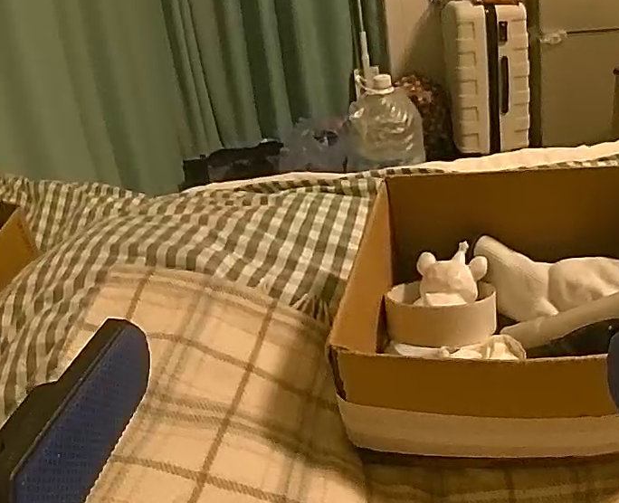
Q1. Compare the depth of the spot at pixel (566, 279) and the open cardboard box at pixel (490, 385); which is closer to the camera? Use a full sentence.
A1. The nearer to the camera, of the spot at pixel (566, 279) and the open cardboard box at pixel (490, 385), is the open cardboard box.

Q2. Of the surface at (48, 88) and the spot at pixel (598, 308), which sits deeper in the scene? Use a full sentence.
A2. In terms of distance to the camera, between the surface at (48, 88) and the spot at pixel (598, 308) the larger belongs to the surface at (48, 88).

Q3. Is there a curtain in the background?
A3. Yes, a green curtain hangs in the background.

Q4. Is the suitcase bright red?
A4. No, it's white.

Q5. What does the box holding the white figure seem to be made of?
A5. It seems to be made of cardboard.

